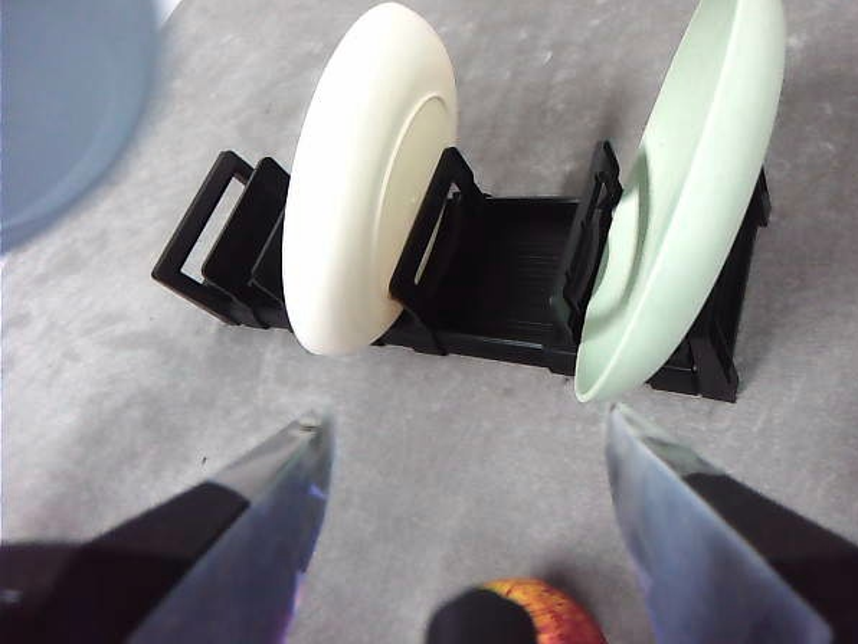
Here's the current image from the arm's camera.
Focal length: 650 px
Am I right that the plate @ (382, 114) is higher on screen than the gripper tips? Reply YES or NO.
YES.
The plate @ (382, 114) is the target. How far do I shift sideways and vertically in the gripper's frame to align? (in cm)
Left: 4 centimetres, up: 4 centimetres.
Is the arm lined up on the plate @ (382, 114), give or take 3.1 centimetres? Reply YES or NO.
NO.
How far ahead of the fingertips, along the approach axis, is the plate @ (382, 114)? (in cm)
19 centimetres.
